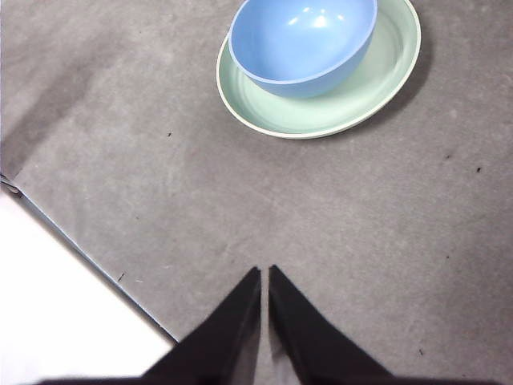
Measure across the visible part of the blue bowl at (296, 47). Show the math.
True size ≈ 12.4 cm
Edges: (229, 48), (366, 48)
Size in pixels = 366 - 229 = 137 px
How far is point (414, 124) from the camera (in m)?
0.320
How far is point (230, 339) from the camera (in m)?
0.078
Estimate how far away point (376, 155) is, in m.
0.319
